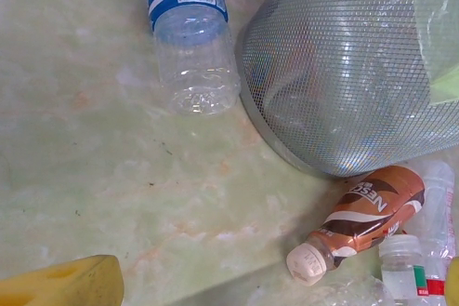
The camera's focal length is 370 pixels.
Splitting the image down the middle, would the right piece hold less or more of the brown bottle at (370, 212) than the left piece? more
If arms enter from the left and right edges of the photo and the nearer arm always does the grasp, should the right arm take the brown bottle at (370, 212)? yes
